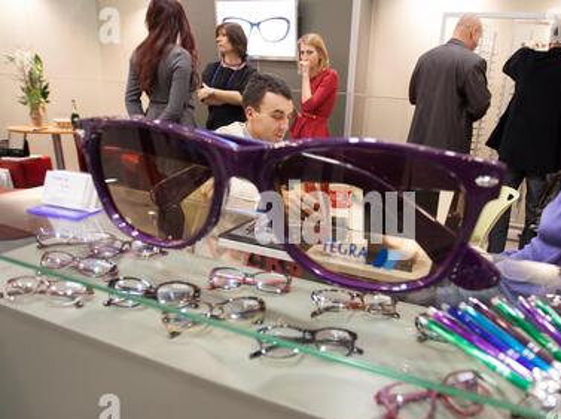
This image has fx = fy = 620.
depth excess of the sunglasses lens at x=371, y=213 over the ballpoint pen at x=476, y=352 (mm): 95
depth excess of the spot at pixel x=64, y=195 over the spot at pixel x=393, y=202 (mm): 209
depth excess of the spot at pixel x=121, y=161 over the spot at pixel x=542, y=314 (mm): 136
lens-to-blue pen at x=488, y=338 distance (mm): 640
